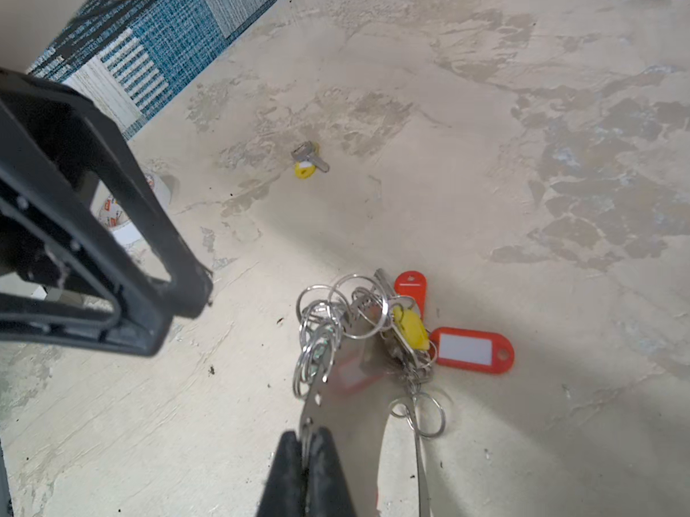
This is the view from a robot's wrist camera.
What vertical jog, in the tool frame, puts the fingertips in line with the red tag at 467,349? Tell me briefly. Shift 3.0 inches down.
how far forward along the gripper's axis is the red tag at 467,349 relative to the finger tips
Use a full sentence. The gripper's remaining advance to be level with the red tag at 467,349 is 4.7 inches.
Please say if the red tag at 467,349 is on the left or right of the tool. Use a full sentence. Horizontally, the red tag at 467,349 is offset from the gripper to the right.
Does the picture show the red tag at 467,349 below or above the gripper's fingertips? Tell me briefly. In the picture, the red tag at 467,349 is above the gripper's fingertips.
